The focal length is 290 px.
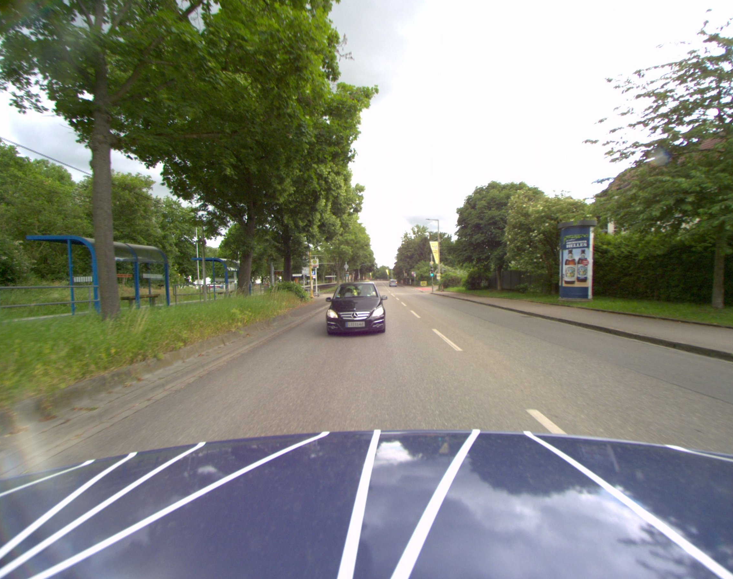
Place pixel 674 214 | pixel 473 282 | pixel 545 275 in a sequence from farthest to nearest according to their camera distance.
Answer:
pixel 473 282
pixel 545 275
pixel 674 214

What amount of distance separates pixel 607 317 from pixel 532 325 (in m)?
3.26

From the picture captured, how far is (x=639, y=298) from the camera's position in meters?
13.9

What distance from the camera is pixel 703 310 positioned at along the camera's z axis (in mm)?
9018

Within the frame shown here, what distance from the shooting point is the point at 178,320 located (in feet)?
21.5

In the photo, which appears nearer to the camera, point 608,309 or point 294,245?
point 608,309

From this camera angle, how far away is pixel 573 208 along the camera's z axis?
49.7 ft

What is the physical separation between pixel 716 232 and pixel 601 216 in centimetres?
291

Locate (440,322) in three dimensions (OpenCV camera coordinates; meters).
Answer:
(3.00, 1.32, 11.75)

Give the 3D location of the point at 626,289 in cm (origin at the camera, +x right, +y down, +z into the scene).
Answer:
(1333, -3, 1445)

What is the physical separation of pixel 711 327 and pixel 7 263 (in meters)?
30.5

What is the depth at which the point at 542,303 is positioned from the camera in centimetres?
1602

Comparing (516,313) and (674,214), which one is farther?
(516,313)

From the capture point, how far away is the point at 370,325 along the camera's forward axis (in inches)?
325

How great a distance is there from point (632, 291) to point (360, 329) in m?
14.7

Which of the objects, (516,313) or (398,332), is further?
(516,313)

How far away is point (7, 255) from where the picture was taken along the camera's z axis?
17.0 meters

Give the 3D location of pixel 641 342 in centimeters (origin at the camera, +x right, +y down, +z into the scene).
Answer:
(690, 134, 706)

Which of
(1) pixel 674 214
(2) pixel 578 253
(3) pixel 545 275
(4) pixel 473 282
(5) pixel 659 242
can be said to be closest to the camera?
(1) pixel 674 214

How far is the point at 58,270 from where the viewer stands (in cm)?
2098

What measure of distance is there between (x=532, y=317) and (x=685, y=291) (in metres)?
6.31

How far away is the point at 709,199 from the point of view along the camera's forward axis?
8.10m

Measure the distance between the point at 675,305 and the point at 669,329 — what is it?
577cm
